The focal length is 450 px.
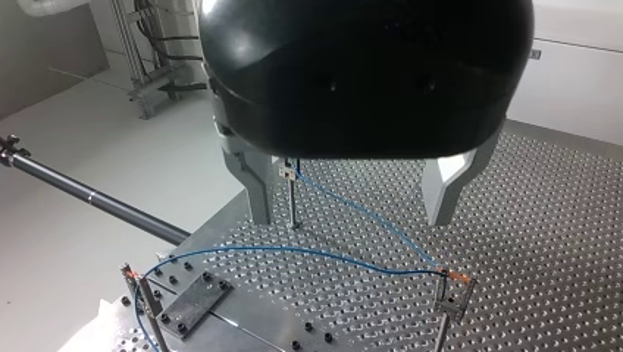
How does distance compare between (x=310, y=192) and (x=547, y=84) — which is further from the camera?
(x=547, y=84)

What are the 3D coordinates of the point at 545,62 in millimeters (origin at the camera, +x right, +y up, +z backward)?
(655, 365, -1282)

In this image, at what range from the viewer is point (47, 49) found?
8.230 feet

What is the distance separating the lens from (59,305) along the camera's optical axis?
151.2cm

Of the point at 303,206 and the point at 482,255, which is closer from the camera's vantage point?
the point at 482,255

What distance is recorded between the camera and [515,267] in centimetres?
65.8

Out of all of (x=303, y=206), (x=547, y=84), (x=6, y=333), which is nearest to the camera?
(x=303, y=206)

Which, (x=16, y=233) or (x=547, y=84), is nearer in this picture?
(x=547, y=84)

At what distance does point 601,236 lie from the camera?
0.701 meters

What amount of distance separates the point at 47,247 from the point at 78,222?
0.151 meters

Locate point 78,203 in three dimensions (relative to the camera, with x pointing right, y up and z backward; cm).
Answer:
(-102.2, -5.7, -192.6)

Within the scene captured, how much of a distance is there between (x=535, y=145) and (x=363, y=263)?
49.2 centimetres

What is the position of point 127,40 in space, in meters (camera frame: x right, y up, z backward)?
(-0.897, 0.710, -2.124)

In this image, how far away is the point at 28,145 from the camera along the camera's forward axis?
2.225m

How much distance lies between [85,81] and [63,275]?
1580 mm

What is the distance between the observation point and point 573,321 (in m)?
0.583

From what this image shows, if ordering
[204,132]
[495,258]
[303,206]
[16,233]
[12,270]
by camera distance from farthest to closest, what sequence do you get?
[204,132] → [16,233] → [12,270] → [303,206] → [495,258]

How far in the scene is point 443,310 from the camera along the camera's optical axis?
1.523 ft

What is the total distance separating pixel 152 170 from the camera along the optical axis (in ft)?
6.701

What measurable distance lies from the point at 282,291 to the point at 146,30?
2038 mm

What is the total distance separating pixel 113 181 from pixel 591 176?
1.831m

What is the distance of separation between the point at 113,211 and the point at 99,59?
2.361 m

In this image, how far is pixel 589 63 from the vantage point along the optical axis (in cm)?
122.8
